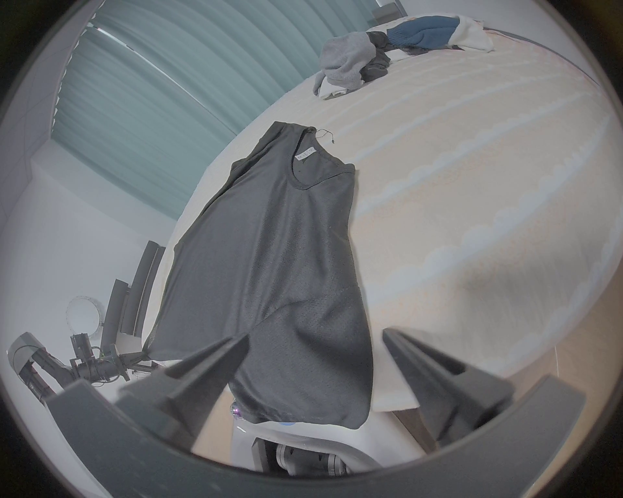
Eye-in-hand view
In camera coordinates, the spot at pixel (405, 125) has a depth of 16 cm.
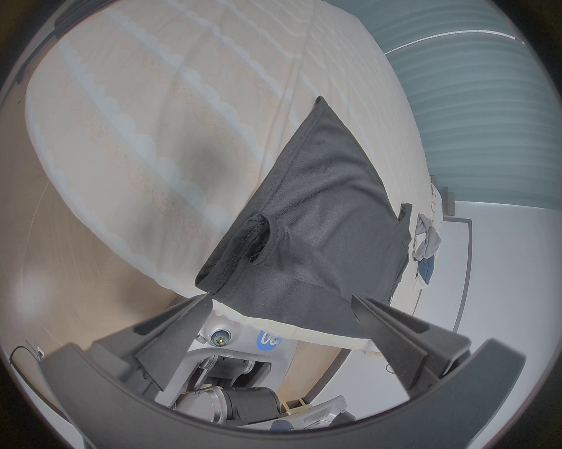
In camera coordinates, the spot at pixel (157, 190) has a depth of 10 cm.
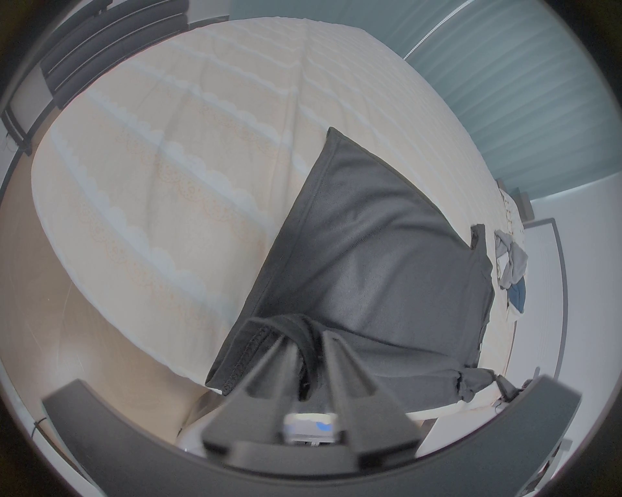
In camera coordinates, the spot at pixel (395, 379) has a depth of 16 cm.
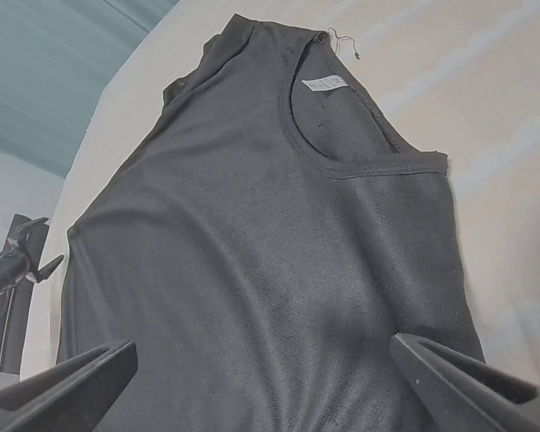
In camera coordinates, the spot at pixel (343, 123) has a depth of 19 cm.
